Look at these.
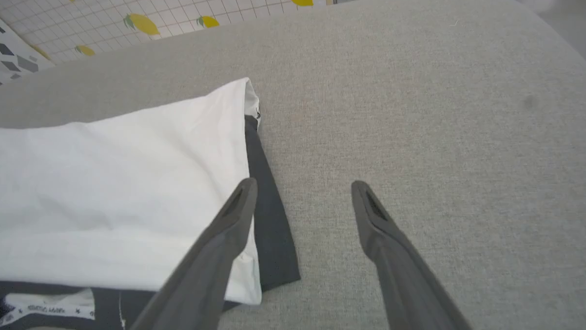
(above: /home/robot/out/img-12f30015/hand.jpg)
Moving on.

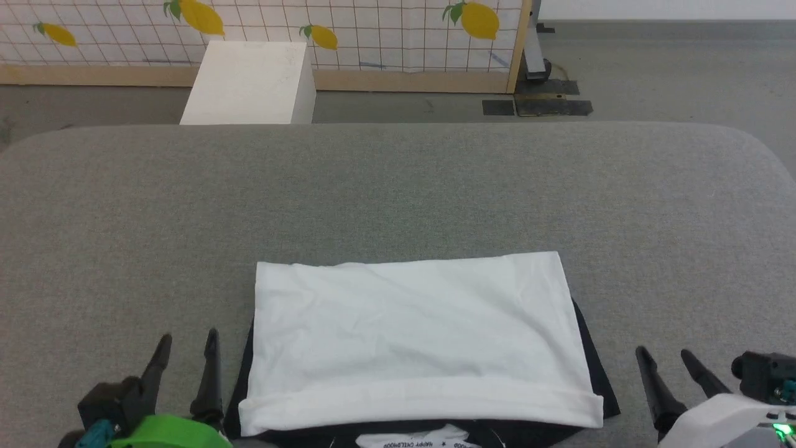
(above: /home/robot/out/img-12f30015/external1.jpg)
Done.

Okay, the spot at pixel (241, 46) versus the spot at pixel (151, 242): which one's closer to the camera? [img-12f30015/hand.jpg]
spot at pixel (151, 242)
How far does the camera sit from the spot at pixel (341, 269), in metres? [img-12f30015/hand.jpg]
0.164
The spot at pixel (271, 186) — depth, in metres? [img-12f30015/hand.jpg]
0.197
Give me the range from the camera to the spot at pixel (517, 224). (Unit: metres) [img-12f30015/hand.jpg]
0.155
